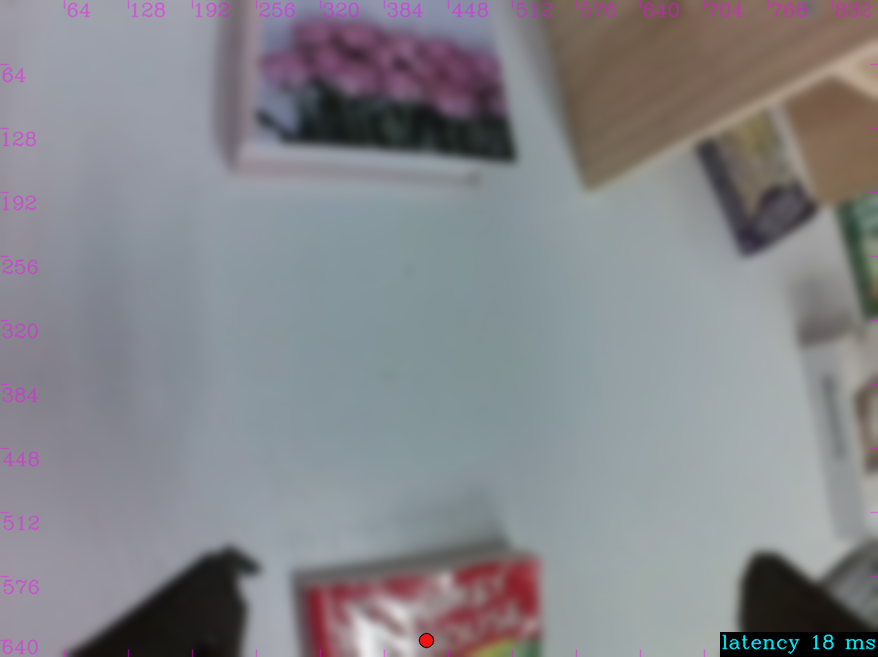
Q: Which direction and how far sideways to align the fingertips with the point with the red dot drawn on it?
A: 1.4 inches to the left
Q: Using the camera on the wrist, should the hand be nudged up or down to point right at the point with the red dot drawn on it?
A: down
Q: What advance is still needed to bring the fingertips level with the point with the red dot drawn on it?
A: 4.1 inches
